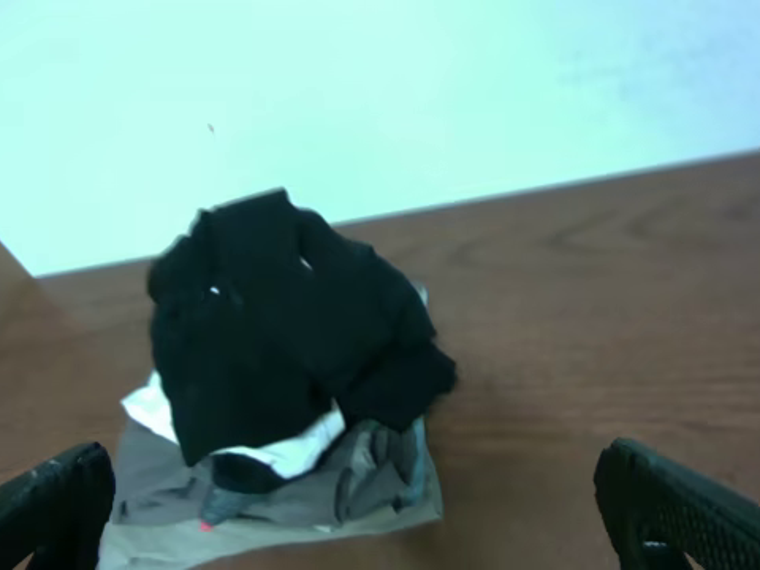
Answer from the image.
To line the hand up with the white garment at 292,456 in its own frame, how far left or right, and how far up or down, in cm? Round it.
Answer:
4 cm to the left and 19 cm down
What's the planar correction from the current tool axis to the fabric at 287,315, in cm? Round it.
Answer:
5 cm to the left and 11 cm down
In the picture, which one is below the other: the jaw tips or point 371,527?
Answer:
point 371,527
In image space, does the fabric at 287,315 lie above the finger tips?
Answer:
yes
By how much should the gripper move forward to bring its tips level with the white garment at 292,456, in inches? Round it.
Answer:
8 in
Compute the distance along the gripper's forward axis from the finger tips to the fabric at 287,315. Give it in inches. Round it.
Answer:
10 in
